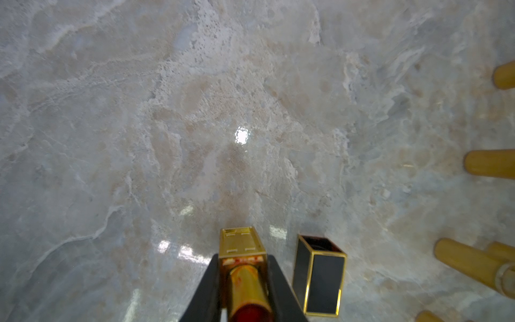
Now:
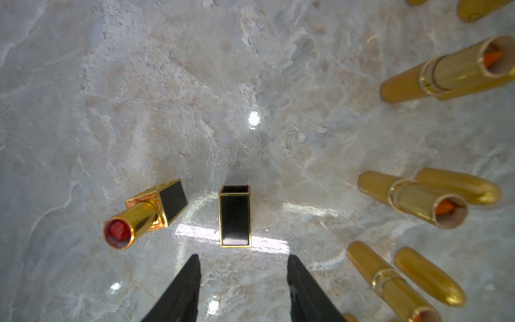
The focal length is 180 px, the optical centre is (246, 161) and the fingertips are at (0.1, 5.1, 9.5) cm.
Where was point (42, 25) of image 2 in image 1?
[118, 15]
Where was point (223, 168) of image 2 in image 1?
[301, 215]
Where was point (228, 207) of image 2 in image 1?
[321, 268]
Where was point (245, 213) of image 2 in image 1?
[338, 278]
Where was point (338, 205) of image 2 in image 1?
[412, 269]
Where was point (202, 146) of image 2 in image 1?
[282, 187]
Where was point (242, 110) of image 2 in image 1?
[332, 155]
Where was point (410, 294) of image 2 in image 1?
out of view
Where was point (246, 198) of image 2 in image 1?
[343, 259]
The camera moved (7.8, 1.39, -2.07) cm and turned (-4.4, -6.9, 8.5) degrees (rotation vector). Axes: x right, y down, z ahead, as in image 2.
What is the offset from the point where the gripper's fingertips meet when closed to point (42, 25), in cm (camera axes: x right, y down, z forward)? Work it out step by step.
Match in image 1: (118, 15)
Lens distortion: small
Without the rotation = (118, 15) rotated by (4.4, 6.9, -8.5) degrees = (122, 23)
Parallax in x = 122 - 42 = 80 px
Pixels from centre = 122 - 246 = -124 px
Depth = (focal length × move right - pixels from centre × move ahead) / parallax = (180 × 7.8 - (-124) × (-2.07)) / 80 = (1404 - 256.68) / 80 = 1147.32 / 80 = 14.3 cm
Right of the camera ≈ -16.2 cm
Down from the camera ≈ -10.1 cm
Offset = (right, down, depth) - fingertips = (-16.2, -10.1, 14.3) - (0.1, 5.1, 9.5) = (-16.3, -15.2, 4.8) cm
Would closing now pinch that exact spot? no
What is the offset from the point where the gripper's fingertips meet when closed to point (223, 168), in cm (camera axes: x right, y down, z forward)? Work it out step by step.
Match in image 1: (301, 215)
Lens distortion: small
Without the rotation = (301, 215) rotated by (4.4, 6.9, -8.5) degrees = (331, 192)
Parallax in x = 331 - 223 = 108 px
Pixels from centre = 331 - 246 = 85 px
Depth = (focal length × move right - pixels from centre × move ahead) / parallax = (180 × 7.8 - 85 × (-2.07)) / 108 = (1404 - (-175.95)) / 108 = 1579.95 / 108 = 14.6 cm
Right of the camera = (x - centre x) × depth / focal length = (223 - 246) × 14.6 / 180 = -1.9 cm
Down from the camera = (y - centre y) × depth / focal length = (168 - 161) × 14.6 / 180 = 0.6 cm
Offset = (right, down, depth) - fingertips = (-1.9, 0.6, 14.6) - (0.1, 5.1, 9.5) = (-2.0, -4.5, 5.1) cm
Would closing now pinch that exact spot? no
